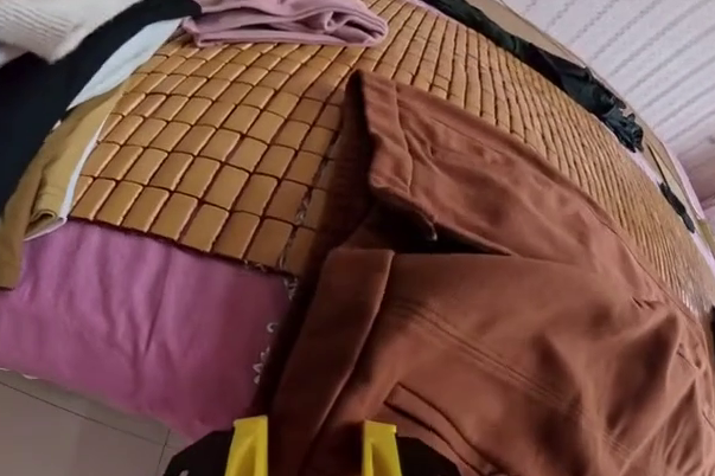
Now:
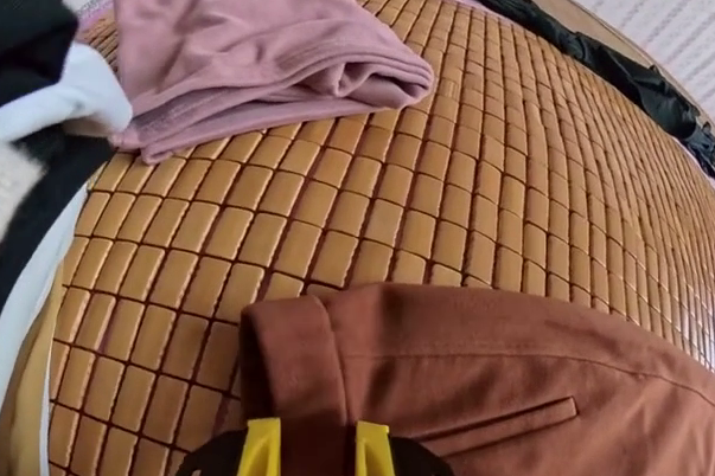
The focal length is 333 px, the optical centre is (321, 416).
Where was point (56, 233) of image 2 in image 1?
[166, 29]
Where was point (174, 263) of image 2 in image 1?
[213, 84]
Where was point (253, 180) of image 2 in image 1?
[267, 60]
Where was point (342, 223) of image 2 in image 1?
[323, 83]
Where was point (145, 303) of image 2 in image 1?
[188, 98]
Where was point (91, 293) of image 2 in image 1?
[146, 95]
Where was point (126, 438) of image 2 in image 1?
[157, 154]
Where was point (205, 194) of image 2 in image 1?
[236, 62]
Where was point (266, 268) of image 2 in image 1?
[274, 91]
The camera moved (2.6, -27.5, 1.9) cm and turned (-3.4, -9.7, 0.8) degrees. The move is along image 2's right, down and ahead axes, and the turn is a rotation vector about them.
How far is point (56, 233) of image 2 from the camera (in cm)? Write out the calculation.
Match in image 1: (166, 29)
Lens distortion: too large to triangulate
Estimated depth ≈ 13.9 cm
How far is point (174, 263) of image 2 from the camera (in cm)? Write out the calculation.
Match in image 1: (213, 84)
Lens distortion: too large to triangulate
Estimated depth ≈ 22.7 cm
